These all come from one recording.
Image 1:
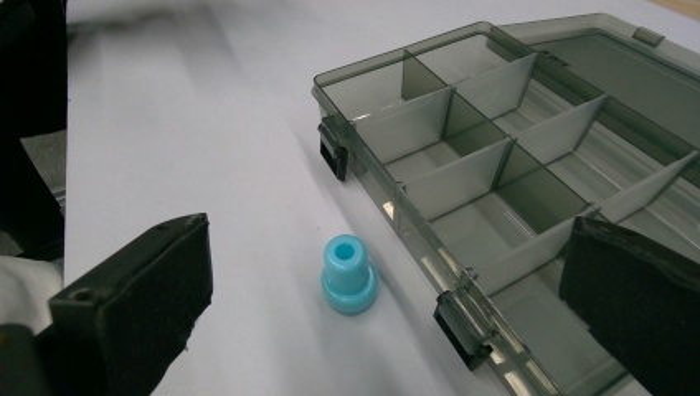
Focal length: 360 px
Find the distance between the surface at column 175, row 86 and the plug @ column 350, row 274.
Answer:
Straight line: 0.240 m.
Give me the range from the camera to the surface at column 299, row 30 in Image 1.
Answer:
0.338 m from the camera.
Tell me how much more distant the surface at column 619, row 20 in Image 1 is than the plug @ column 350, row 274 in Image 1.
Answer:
0.150 m more distance.
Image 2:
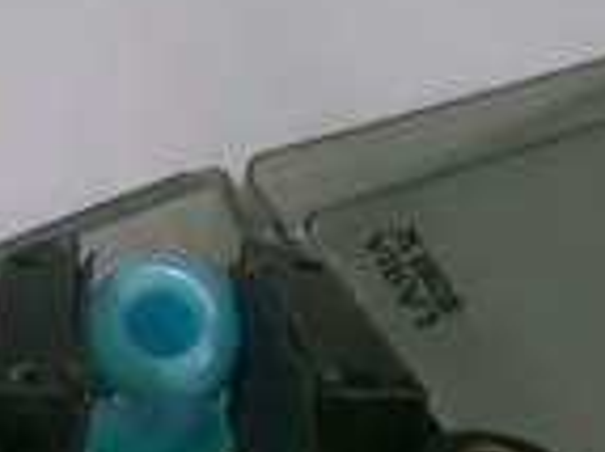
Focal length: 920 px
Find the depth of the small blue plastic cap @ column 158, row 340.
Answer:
That's 0.097 m.
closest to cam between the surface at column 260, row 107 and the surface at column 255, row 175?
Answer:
The surface at column 255, row 175 is nearer the lens.
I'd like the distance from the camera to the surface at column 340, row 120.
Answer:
Roughly 0.274 m from the viewpoint.
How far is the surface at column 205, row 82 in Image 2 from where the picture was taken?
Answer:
The depth is 0.273 m.
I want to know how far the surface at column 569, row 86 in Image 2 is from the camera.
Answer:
0.274 m or so.
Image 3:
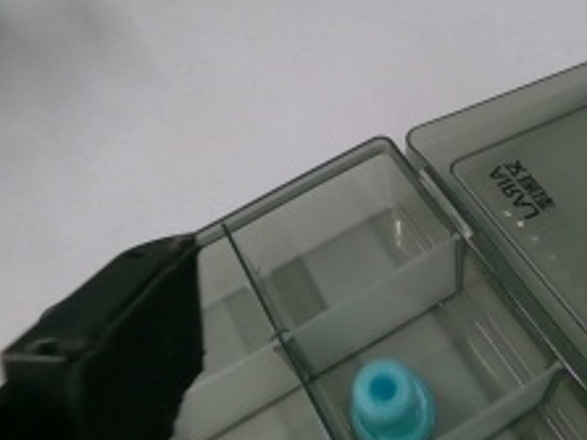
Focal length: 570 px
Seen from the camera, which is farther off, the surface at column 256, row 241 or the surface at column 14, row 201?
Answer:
I think the surface at column 14, row 201.
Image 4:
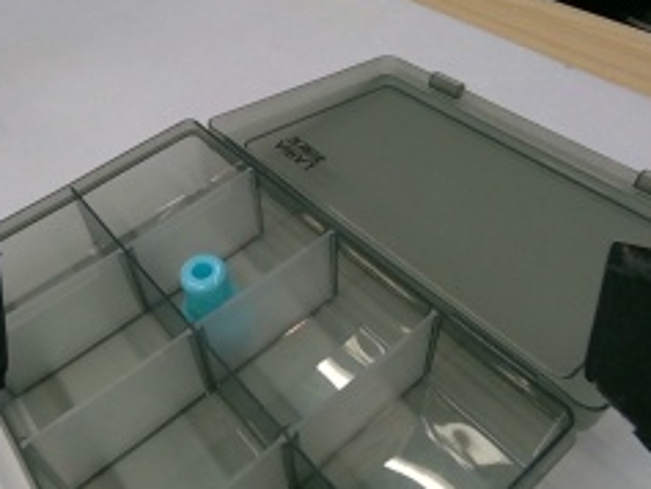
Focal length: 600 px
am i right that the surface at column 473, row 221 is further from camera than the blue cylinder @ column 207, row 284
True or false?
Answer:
true
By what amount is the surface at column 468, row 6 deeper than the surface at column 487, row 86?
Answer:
Estimated 0.103 m.
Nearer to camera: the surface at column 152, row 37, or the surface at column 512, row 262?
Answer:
The surface at column 512, row 262, it seems.
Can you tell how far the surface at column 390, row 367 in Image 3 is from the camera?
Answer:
0.160 m.
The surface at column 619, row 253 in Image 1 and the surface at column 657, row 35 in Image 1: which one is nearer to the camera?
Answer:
Looks like the surface at column 619, row 253 in Image 1.
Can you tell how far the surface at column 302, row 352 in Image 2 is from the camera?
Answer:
I'd say 0.081 m.
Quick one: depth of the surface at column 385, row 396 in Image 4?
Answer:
0.214 m from the camera.
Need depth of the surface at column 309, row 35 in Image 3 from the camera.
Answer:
Depth: 0.303 m.
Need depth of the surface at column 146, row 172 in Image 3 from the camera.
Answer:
The surface at column 146, row 172 in Image 3 sits about 0.276 m away.
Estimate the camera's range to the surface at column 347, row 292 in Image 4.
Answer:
Estimated at 0.252 m.
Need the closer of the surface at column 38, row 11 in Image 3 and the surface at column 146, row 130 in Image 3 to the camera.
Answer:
It looks like the surface at column 146, row 130 in Image 3 is nearer.
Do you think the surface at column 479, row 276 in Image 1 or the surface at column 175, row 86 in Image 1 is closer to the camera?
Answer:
The surface at column 479, row 276 in Image 1 is the nearer one.
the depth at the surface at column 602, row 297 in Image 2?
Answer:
0.253 m or so.
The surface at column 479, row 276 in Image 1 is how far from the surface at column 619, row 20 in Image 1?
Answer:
That's roughly 0.295 m.
